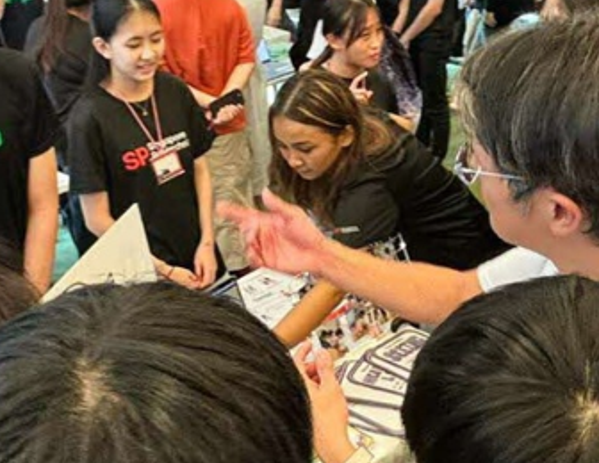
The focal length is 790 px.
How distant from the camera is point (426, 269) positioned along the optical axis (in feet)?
4.35

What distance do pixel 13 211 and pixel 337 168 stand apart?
0.73 metres

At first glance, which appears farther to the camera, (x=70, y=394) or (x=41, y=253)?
(x=41, y=253)

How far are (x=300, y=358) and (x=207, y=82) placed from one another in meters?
1.86

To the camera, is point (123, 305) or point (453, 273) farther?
point (453, 273)

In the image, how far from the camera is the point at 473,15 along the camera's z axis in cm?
492

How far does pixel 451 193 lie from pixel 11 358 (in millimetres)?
1541

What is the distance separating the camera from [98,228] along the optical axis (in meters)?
1.96

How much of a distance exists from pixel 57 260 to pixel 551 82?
8.90 feet

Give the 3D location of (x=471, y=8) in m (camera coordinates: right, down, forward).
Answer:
(0.98, -1.29, 4.87)

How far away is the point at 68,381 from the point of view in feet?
1.44

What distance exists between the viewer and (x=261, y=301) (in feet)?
5.52

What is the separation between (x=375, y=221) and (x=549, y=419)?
119 centimetres

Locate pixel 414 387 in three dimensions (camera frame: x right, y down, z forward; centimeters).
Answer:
(10, 14, 69)

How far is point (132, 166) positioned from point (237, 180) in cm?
96

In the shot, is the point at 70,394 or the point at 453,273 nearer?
the point at 70,394

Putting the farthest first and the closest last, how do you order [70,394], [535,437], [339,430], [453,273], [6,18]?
1. [6,18]
2. [453,273]
3. [339,430]
4. [535,437]
5. [70,394]

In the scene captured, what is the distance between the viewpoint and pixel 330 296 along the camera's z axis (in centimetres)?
152

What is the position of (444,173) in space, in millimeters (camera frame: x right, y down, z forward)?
(334, -131, 1909)

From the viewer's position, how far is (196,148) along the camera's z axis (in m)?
2.14

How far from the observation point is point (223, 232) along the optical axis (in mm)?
2729

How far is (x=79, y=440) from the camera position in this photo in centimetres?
42

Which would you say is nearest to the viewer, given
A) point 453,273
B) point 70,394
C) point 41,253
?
point 70,394
